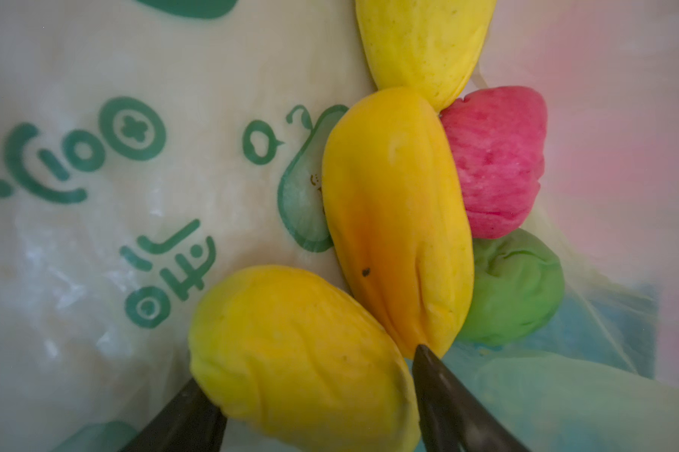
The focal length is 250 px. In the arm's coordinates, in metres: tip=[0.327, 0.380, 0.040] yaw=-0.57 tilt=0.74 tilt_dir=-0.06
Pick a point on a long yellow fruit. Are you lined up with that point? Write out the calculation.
Long yellow fruit: at (392, 190)
Where the gripper would land if it went straight down: (319, 359)
Gap right in the picture ≈ 0.022 m
Gap up in the picture ≈ 0.058 m
Picture right, in the arm's axes = (cos(yaw), sin(yaw)) = (cos(-0.57), sin(-0.57)) = (0.842, -0.540)
Picture up, in the arm's axes = (-sin(yaw), cos(yaw)) = (0.540, 0.842)
Move = gap right × picture right + gap up × picture up = 0.022 × (0.842, -0.540) + 0.058 × (0.540, 0.842) = (0.050, 0.037) m
Goal = tip + move = (0.327, 0.380) + (0.050, 0.037) = (0.377, 0.417) m
Length of the move = √(0.050² + 0.037²) = 0.062 m
Lined up (within 0.02 m)? 0.062 ≥ 0.02, so no
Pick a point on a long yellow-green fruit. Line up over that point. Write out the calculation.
Long yellow-green fruit: at (299, 364)
Where the gripper would land if it went straight down: (319, 359)
Gap right in the picture ≈ -0.019 m
Gap up in the picture ≈ 0.015 m
Picture right, in the arm's axes = (cos(yaw), sin(yaw)) = (cos(-0.57), sin(-0.57)) = (0.842, -0.540)
Picture up, in the arm's axes = (-sin(yaw), cos(yaw)) = (0.540, 0.842)
Move = gap right × picture right + gap up × picture up = -0.019 × (0.842, -0.540) + 0.015 × (0.540, 0.842) = (-0.008, 0.023) m
Goal = tip + move = (0.327, 0.380) + (-0.008, 0.023) = (0.319, 0.403) m
Length of the move = √((-0.008)² + 0.023²) = 0.024 m
Already lined up (within 0.02 m)? 0.024 ≥ 0.02, so no
